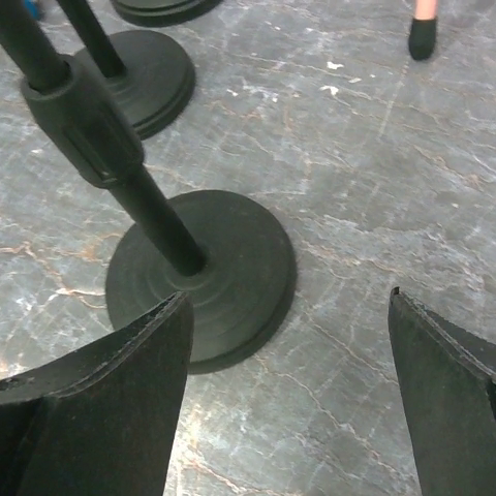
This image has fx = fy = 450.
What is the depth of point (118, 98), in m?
0.314
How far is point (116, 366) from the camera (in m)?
0.085
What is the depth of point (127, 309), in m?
0.242
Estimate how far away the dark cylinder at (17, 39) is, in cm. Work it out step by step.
True size ~ 1.1 cm
Opposite edges: (5, 49), (38, 24)
Size in the image = sqrt((38 - 5)**2 + (49 - 24)**2) = 41 px
Depth = focal length * true size / size in the image = 450 * 1.1 / 41 = 12.1 cm
